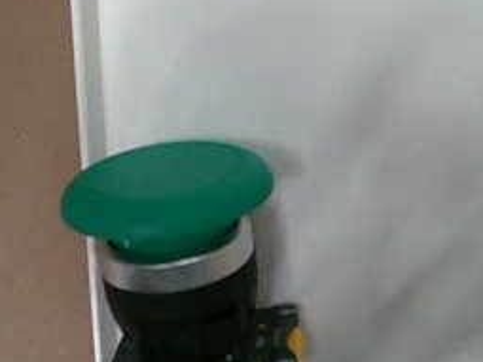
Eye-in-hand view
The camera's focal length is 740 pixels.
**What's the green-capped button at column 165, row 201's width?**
approx. 37 millimetres

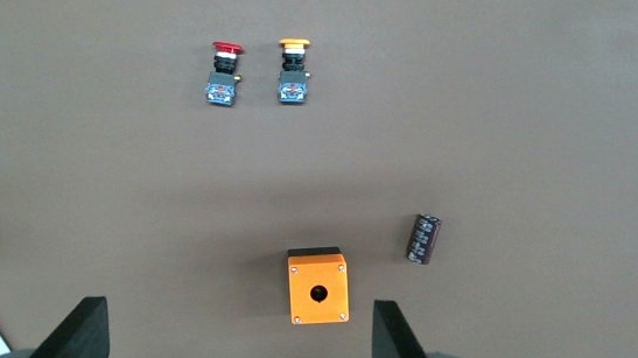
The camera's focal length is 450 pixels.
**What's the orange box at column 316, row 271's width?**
approx. 72 millimetres

